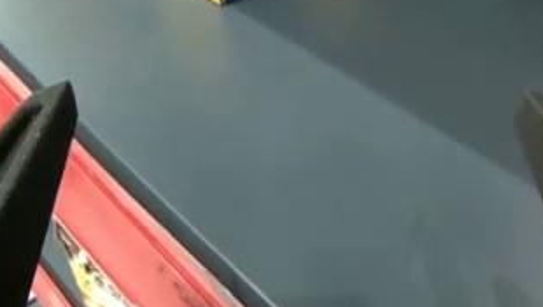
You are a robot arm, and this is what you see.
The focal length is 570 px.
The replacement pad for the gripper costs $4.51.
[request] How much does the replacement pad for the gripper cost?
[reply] $4.51
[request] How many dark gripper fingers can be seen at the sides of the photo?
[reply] Two
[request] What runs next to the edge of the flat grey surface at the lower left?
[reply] A red strip runs along the edge of the grey surface.
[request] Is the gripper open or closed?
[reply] Open
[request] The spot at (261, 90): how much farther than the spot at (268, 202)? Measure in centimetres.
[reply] 4.8
